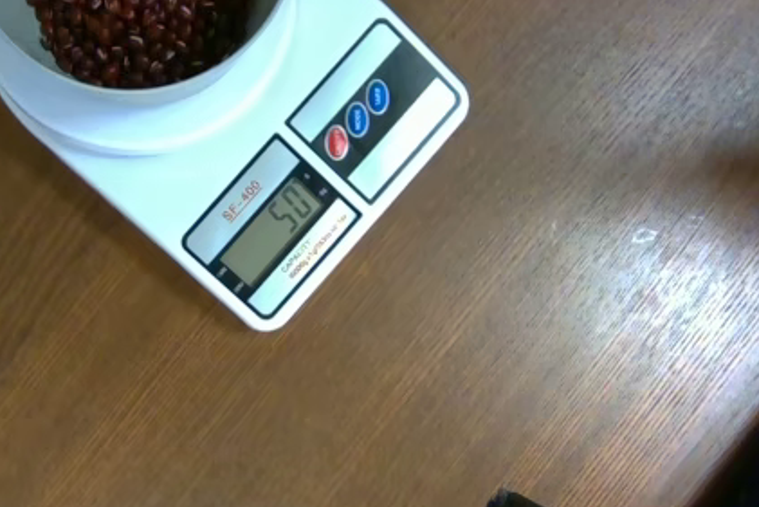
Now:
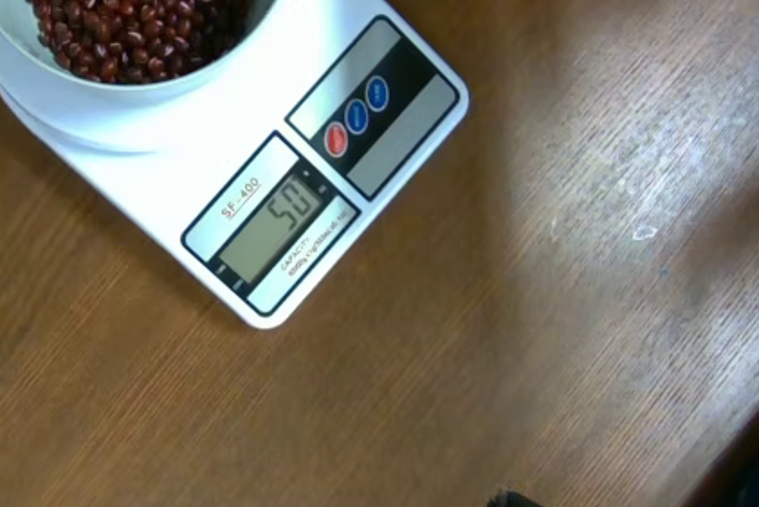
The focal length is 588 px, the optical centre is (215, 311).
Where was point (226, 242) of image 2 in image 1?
[227, 245]
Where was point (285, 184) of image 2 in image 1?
[286, 187]
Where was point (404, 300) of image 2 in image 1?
[405, 302]
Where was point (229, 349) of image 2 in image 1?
[230, 351]
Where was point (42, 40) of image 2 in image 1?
[44, 44]
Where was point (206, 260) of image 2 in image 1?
[207, 263]
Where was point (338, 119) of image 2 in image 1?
[338, 123]
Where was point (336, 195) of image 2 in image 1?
[336, 198]
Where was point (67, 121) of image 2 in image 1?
[68, 124]
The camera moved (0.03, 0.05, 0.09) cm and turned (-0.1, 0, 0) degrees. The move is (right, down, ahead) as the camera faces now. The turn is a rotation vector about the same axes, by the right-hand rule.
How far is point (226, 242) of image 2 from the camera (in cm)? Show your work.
In image 1: (227, 245)
Lens distortion: small
With the camera's turn undone = (227, 245) rotated by (0.1, 0, 0) degrees = (227, 244)
Shift in y = 244 - 242 = 2 px, too small to triangulate
Estimated depth ≈ 26.9 cm
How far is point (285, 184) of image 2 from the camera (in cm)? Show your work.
In image 1: (286, 187)
Lens distortion: small
With the camera's turn undone = (286, 187) rotated by (0.1, 0, 0) degrees = (286, 186)
Shift in y = 186 - 184 = 2 px, too small to triangulate
Estimated depth ≈ 27.0 cm
